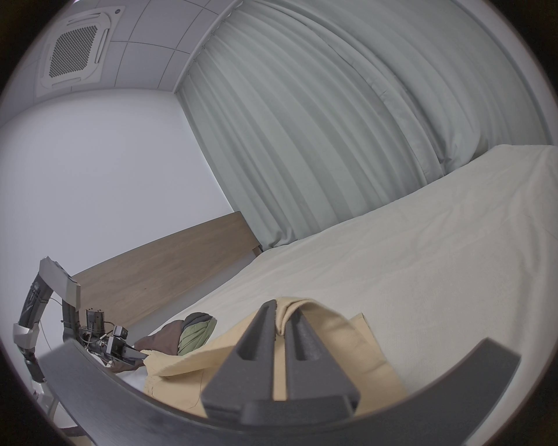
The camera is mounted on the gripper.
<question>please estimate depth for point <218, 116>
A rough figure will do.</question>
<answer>Approximately 4 feet.</answer>
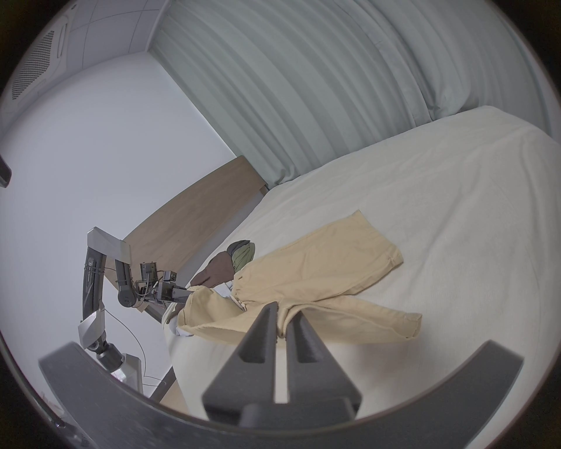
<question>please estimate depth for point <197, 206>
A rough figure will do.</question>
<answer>Approximately 4 feet.</answer>
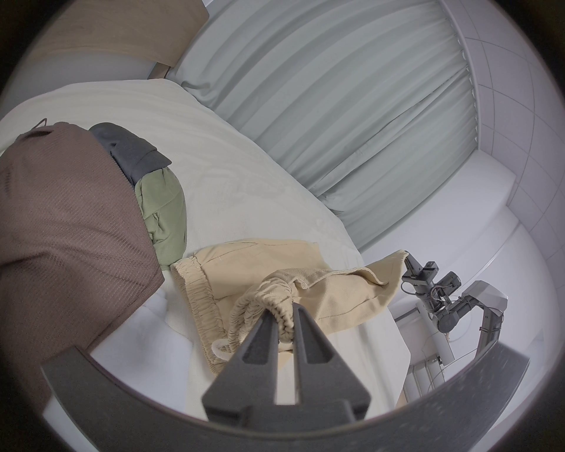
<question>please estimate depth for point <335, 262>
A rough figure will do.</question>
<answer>Approximately 2 feet.</answer>
